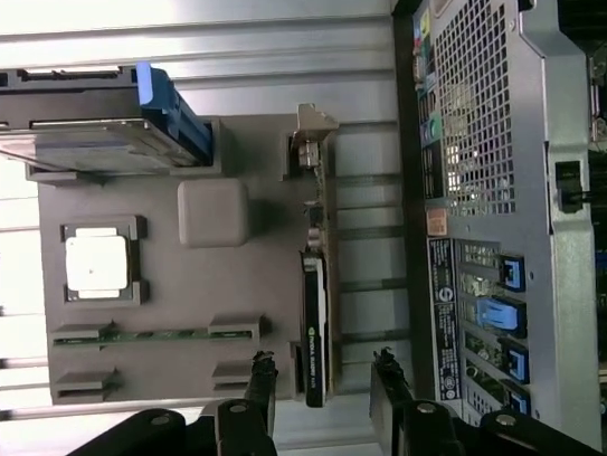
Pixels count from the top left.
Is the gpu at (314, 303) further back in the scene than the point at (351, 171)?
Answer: Nope.
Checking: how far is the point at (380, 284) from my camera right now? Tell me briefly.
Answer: About 0.335 meters from the camera.
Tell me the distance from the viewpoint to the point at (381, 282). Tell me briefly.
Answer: About 0.335 meters.
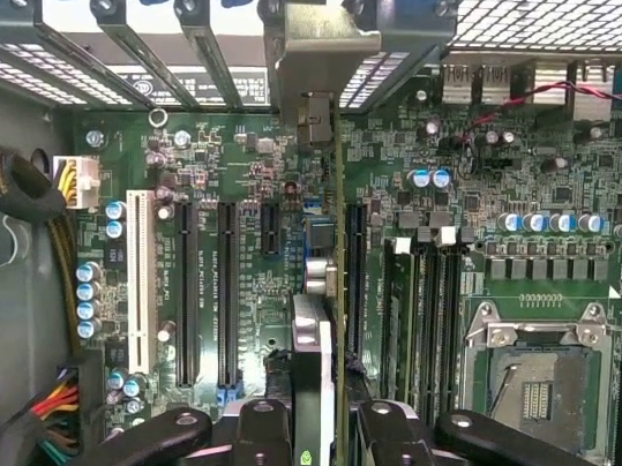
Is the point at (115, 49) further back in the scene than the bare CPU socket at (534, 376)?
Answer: Nope.
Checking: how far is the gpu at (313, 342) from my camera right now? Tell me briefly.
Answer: About 0.133 meters from the camera.
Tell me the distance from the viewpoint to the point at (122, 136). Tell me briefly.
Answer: About 0.213 meters.
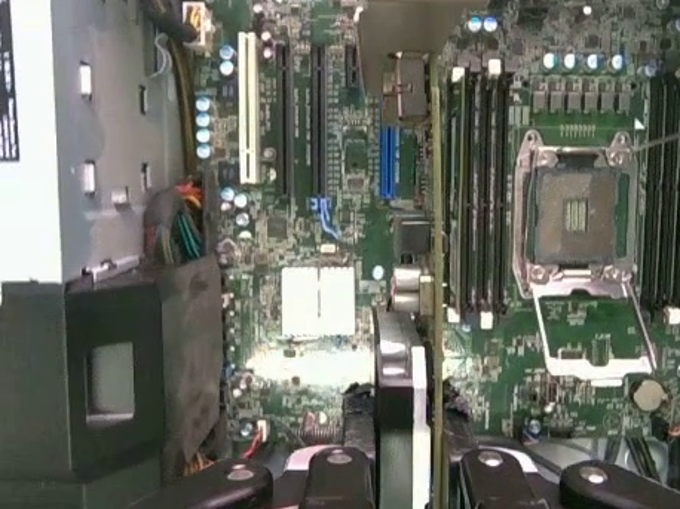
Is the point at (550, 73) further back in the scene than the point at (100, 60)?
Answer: Yep.
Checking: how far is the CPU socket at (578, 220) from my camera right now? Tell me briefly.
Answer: About 0.349 meters from the camera.
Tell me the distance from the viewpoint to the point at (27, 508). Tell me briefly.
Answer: About 0.237 meters.
